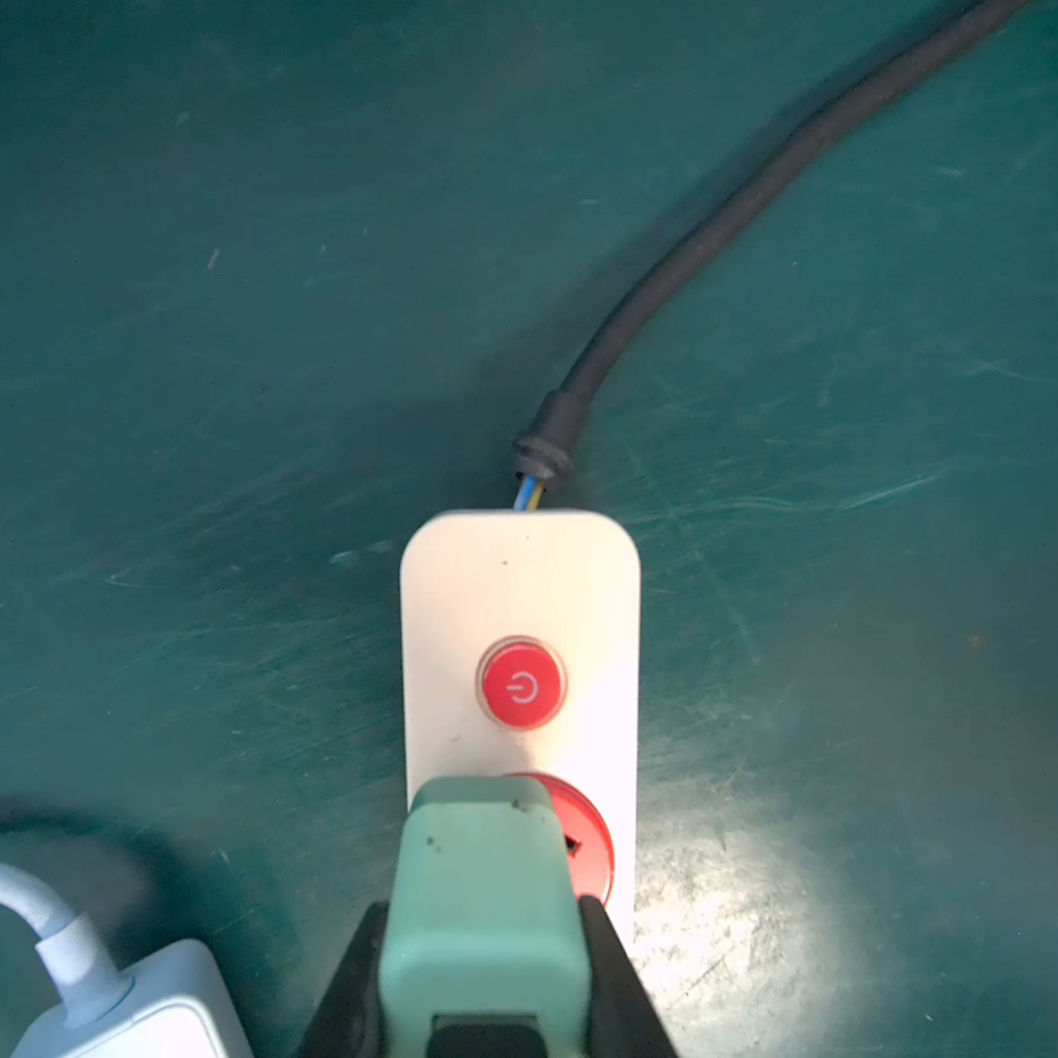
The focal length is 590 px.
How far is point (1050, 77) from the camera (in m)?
0.128
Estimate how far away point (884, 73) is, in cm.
12.5
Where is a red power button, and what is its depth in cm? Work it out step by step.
Pixel: (523, 685)
Endpoints: (522, 639), (522, 729)
Span in the image = 729 - 639 = 90 px
Real span ~ 1.6 cm
Depth = focal length * real span / span in the image = 590 * 1.6 / 90 = 10.5 cm
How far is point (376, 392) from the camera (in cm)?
13.4
